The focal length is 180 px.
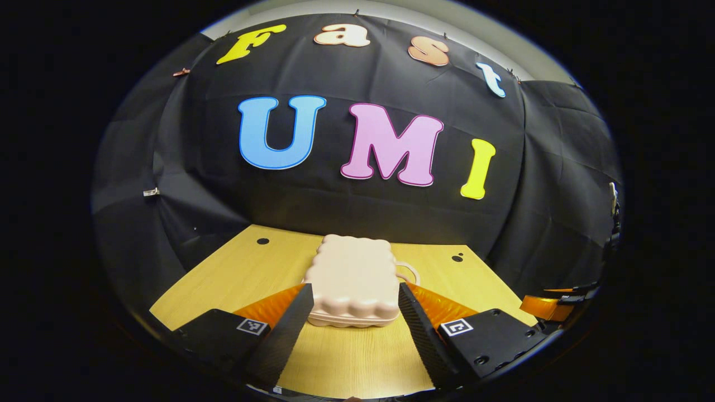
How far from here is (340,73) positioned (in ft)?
1.587

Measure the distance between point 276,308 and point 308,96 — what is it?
0.662 metres

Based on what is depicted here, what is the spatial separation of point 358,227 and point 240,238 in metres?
0.533

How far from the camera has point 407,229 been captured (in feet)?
2.442

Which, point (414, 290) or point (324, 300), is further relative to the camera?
point (324, 300)

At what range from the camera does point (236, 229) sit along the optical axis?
0.734 m

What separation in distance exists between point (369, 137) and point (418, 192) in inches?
11.83

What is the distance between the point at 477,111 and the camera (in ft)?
1.821

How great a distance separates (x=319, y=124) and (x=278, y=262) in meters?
0.569

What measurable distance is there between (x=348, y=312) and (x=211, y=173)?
0.761 m

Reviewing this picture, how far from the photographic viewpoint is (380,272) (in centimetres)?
40.7

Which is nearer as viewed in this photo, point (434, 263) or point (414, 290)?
point (414, 290)

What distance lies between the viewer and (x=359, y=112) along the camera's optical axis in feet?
1.768

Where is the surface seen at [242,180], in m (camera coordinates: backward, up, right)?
(-0.598, 0.109, -0.454)

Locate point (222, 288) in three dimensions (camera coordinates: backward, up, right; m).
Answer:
(-0.360, -0.285, -0.398)

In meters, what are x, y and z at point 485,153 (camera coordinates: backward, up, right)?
(-0.606, 0.252, 0.565)

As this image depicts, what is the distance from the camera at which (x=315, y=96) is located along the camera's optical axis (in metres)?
0.505

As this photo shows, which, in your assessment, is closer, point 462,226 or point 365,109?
point 365,109

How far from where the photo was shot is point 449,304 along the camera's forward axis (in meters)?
0.099

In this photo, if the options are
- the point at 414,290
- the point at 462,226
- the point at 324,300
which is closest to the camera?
the point at 414,290

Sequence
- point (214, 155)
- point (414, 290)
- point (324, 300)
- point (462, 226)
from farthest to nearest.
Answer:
point (462, 226)
point (214, 155)
point (324, 300)
point (414, 290)

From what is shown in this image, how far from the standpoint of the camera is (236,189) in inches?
24.36

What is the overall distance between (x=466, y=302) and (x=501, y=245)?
623 mm
